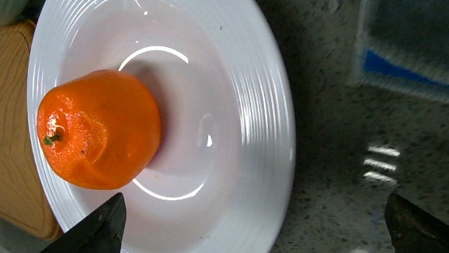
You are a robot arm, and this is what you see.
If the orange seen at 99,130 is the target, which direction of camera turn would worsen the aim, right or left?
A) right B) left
A
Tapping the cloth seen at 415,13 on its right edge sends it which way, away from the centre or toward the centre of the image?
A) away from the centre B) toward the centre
B
